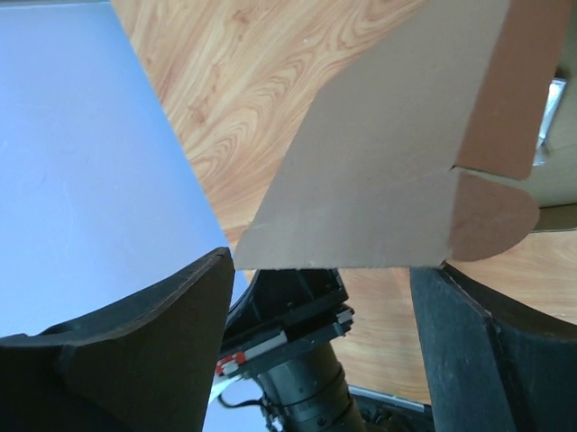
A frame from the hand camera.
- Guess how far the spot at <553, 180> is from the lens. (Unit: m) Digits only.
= 0.226
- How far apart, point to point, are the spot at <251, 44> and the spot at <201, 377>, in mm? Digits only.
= 367
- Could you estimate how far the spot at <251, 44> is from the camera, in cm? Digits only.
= 40.5
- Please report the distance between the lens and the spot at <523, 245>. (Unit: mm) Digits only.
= 260
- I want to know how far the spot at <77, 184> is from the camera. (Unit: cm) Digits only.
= 60.7
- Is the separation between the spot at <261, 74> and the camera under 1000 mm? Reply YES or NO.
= YES
